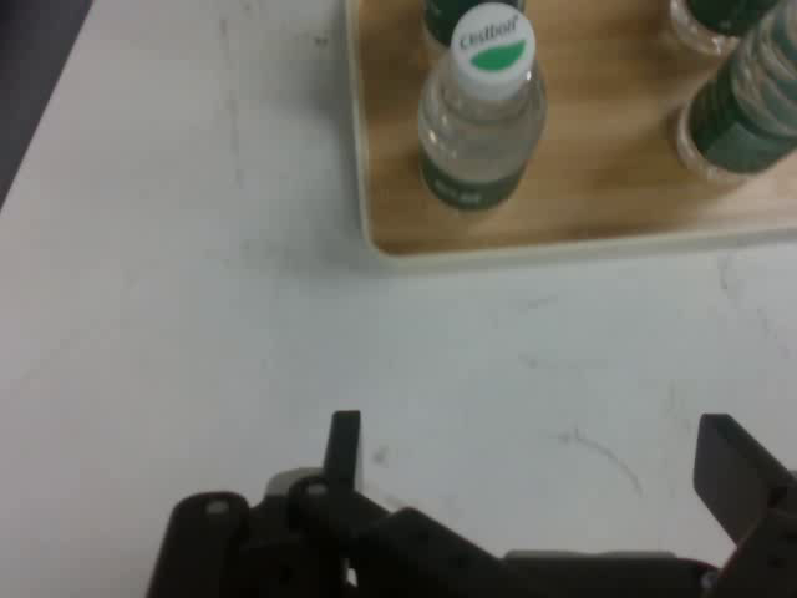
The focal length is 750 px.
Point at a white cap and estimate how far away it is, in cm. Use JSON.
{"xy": [493, 42], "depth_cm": 29.0}
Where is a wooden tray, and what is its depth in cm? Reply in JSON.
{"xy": [607, 186], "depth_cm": 45.7}
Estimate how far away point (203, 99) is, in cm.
47.9
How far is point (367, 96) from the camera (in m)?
0.473
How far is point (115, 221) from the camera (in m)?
0.475
